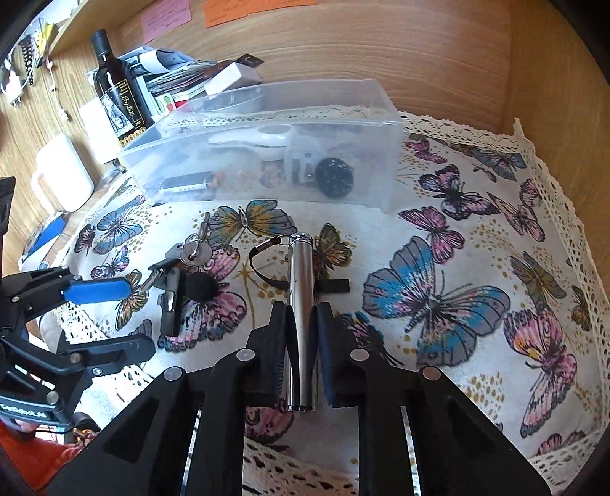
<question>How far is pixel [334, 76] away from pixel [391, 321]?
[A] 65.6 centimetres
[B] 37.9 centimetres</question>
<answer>B</answer>
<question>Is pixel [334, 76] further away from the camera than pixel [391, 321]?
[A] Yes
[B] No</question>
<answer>A</answer>
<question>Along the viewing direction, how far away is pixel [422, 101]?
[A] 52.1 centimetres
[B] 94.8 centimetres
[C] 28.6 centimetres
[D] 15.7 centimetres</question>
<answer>C</answer>
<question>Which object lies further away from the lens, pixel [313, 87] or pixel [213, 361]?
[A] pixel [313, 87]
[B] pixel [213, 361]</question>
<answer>A</answer>
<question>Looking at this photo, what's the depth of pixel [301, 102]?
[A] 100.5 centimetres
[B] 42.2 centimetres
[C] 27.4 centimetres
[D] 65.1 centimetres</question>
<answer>C</answer>
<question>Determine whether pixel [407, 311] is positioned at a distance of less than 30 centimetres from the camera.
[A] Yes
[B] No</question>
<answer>A</answer>
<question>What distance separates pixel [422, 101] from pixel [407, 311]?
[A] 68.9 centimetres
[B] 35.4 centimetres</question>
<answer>B</answer>
